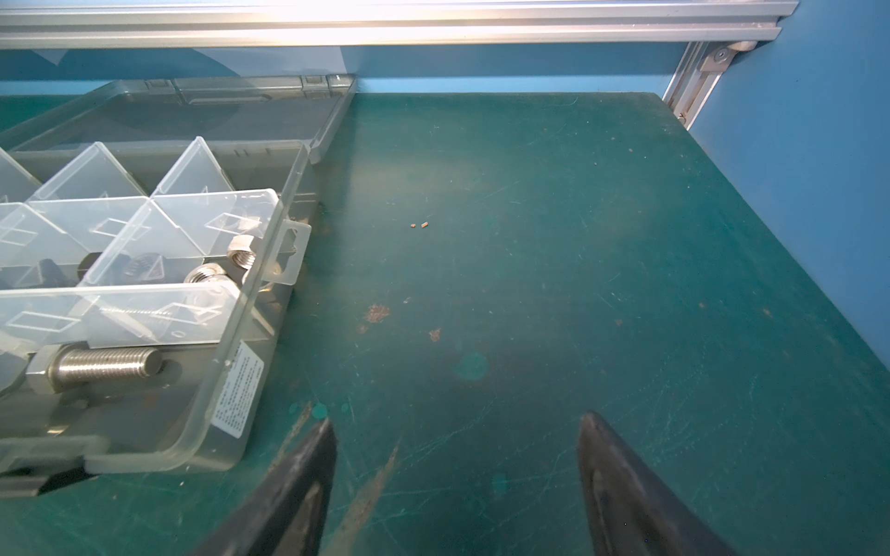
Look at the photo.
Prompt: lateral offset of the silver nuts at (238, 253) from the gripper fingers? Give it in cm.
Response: left 14.5 centimeters

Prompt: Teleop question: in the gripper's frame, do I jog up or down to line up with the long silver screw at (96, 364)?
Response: down

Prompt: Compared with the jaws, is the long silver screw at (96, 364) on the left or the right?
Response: left

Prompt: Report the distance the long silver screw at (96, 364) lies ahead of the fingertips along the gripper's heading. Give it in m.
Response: 0.070 meters

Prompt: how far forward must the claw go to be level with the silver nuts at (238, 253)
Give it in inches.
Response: 5.2 inches

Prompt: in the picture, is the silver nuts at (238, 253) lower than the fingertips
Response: no

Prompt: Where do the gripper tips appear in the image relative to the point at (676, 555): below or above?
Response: above

